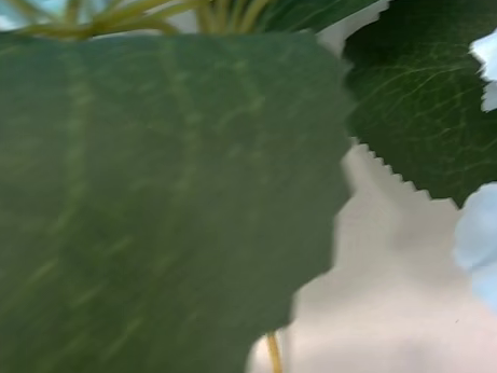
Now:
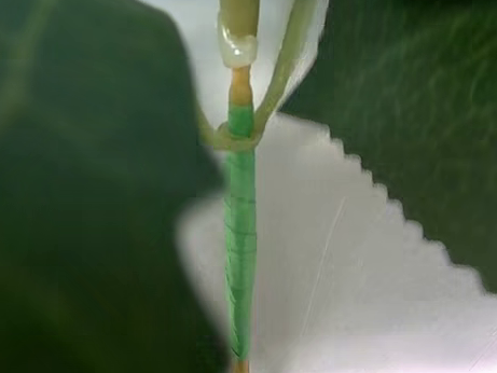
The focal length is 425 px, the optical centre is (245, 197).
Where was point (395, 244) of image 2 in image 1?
[391, 202]
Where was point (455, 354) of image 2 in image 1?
[438, 276]
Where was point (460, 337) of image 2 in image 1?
[440, 265]
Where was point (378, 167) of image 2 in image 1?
[376, 148]
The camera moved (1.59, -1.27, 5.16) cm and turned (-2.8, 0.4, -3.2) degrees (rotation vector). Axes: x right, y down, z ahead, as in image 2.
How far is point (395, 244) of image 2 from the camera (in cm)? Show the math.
Same point in image 1: (391, 202)
Lens distortion: small
With the camera's turn undone = (391, 202) rotated by (2.8, -0.4, 3.2) degrees = (388, 189)
Disparity in y = 189 − 244 = -55 px
Pixels from centre = 189 − 197 = -8 px
Depth = (focal length × move down − pixels from centre × move ahead) / disparity = (425 × (-1.27) − (-8) × 5.16) / (-55) = (-539.75 − (-41.28)) / (-55) = -498.47 / (-55) = 9.1 cm
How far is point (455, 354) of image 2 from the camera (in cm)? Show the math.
Same point in image 1: (438, 276)
Lens distortion: small
With the camera's turn undone = (438, 276) rotated by (2.8, -0.4, 3.2) degrees = (429, 265)
Disparity in y = 265 − 354 = -89 px
Pixels from centre = 265 − 197 = 68 px
Depth = (focal length × move down − pixels from centre × move ahead) / disparity = (425 × (-1.27) − 68 × 5.16) / (-89) = (-539.75 − 350.88) / (-89) = -890.63 / (-89) = 10.0 cm
